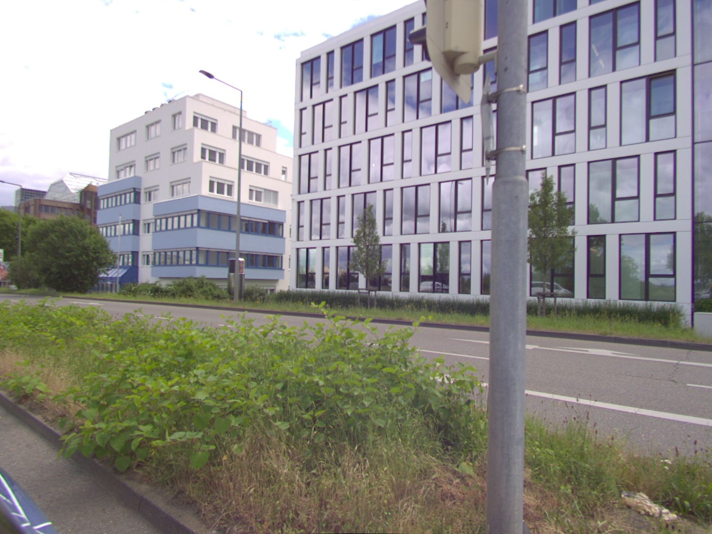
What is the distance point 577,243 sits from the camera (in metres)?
21.5

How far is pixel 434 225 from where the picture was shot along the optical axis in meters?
26.5

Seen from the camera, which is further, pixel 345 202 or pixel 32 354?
pixel 345 202

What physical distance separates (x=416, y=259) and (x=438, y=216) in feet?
9.22

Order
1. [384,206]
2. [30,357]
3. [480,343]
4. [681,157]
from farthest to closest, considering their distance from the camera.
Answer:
1. [384,206]
2. [681,157]
3. [480,343]
4. [30,357]

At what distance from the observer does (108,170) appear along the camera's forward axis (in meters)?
58.9

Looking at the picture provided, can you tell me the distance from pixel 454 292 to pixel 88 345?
68.6 feet

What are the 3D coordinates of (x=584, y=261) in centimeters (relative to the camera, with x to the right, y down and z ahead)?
(1100, -23, 2133)

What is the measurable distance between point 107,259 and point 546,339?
3397 cm

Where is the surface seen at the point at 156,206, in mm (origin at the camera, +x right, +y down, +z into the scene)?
(-21813, -6431, 48814)

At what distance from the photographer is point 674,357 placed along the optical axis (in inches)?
319

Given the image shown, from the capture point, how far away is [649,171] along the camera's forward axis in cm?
1976

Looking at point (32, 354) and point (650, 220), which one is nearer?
point (32, 354)

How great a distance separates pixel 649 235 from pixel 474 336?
14.0m

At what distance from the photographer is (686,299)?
18.8 metres

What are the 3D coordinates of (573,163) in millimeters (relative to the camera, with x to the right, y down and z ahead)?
(10733, -4940, 21787)

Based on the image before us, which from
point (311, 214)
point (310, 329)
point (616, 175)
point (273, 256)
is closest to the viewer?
point (310, 329)

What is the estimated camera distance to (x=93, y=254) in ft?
111

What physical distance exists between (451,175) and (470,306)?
7630 millimetres

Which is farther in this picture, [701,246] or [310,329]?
[701,246]

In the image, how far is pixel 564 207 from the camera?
703 inches

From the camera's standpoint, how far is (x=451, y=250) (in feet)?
84.4

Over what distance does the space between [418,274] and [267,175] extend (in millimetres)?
32906
